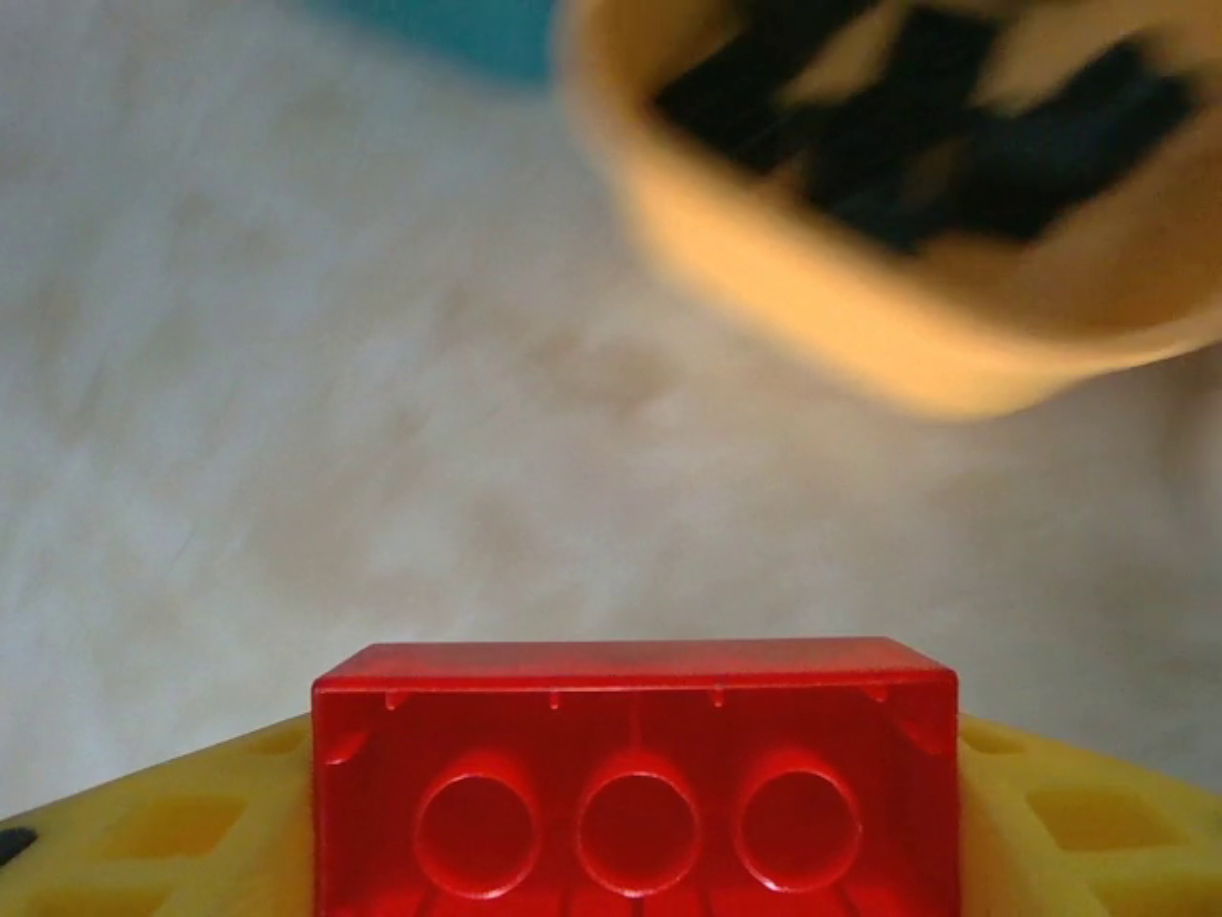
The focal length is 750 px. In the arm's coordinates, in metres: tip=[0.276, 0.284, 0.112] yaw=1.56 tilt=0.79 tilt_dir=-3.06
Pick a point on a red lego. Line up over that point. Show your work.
Red lego: pixel (760, 778)
Where the gripper would land: (616, 750)
Error right in the picture ≈ 0.015 m
Error up in the picture ≈ -0.002 m
Picture right, in the arm's axes = (cos(yaw), sin(yaw)) = (cos(1.56), sin(1.56)) = (0.011, 1.000)
Picture up, in the arm's axes = (-sin(yaw), cos(yaw)) = (-1.000, 0.011)
Move = error right × picture right + error up × picture up = 0.015 × (0.011, 1.000) + (-0.002) × (-1.000, 0.011) = (0.002, 0.015) m
Goal = tip + move = (0.276, 0.284) + (0.002, 0.015) = (0.278, 0.299) m
Length of the move = √(0.002² + 0.015²) = 0.015 m
Lined up to begin with (within 0.02 m)? 0.015 < 0.02, so yes
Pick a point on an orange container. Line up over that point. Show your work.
Orange container: pixel (978, 325)
Where the gripper would land: (616, 750)
Error right in the picture ≈ 0.068 m
Error up in the picture ≈ 0.075 m
Picture right, in the arm's axes = (cos(yaw), sin(yaw)) = (cos(1.56), sin(1.56)) = (0.011, 1.000)
Picture up, in the arm's axes = (-sin(yaw), cos(yaw)) = (-1.000, 0.011)
Move = error right × picture right + error up × picture up = 0.068 × (0.011, 1.000) + 0.075 × (-1.000, 0.011) = (-0.074, 0.069) m
Goal = tip + move = (0.276, 0.284) + (-0.074, 0.069) = (0.202, 0.353) m
Length of the move = √((-0.074)² + 0.069²) = 0.101 m
Lined up to begin with (within 0.02 m)? 0.101 ≥ 0.02, so no
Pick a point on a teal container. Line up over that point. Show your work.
Teal container: pixel (499, 37)
Where the gripper would land: (616, 750)
Error right in the picture ≈ -0.038 m
Error up in the picture ≈ 0.193 m
Picture right, in the arm's axes = (cos(yaw), sin(yaw)) = (cos(1.56), sin(1.56)) = (0.011, 1.000)
Picture up, in the arm's axes = (-sin(yaw), cos(yaw)) = (-1.000, 0.011)
Move = error right × picture right + error up × picture up = -0.038 × (0.011, 1.000) + 0.193 × (-1.000, 0.011) = (-0.193, -0.036) m
Goal = tip + move = (0.276, 0.284) + (-0.193, -0.036) = (0.083, 0.248) m
Length of the move = √((-0.193)² + (-0.036)²) = 0.196 m
Lined up to begin with (within 0.02 m)? 0.196 ≥ 0.02, so no
